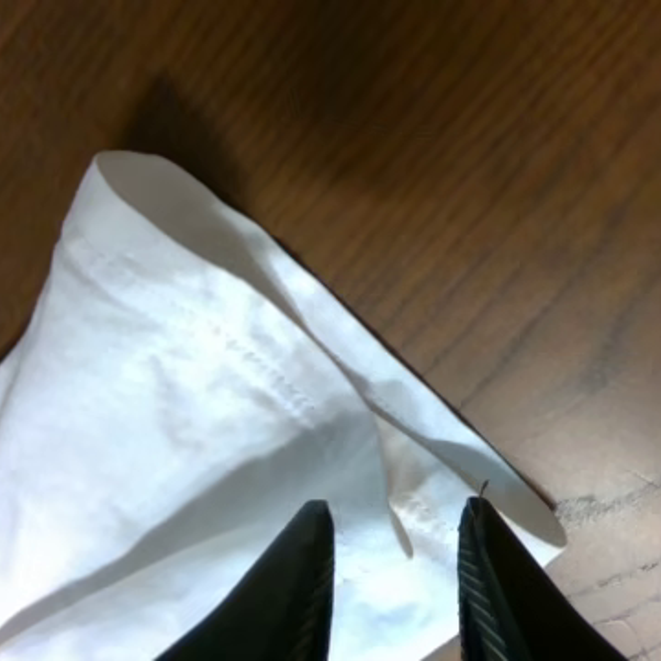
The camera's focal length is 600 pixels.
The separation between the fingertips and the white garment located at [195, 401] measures nine centimetres.
